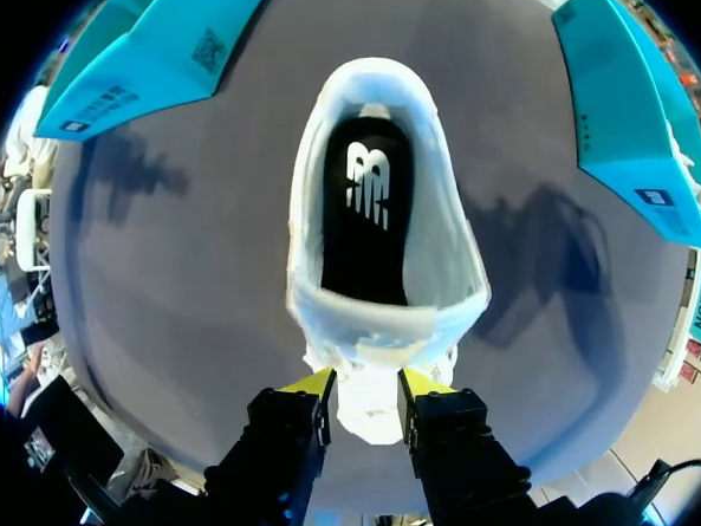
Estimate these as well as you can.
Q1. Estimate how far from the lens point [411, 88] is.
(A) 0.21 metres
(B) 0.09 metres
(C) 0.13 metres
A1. B

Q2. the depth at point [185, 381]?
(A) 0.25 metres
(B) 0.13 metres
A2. A

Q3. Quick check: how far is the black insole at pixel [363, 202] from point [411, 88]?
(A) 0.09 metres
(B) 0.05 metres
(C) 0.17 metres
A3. A

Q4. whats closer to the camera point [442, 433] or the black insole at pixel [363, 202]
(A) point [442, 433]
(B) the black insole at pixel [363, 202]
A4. A

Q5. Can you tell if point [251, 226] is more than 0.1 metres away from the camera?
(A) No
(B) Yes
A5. B

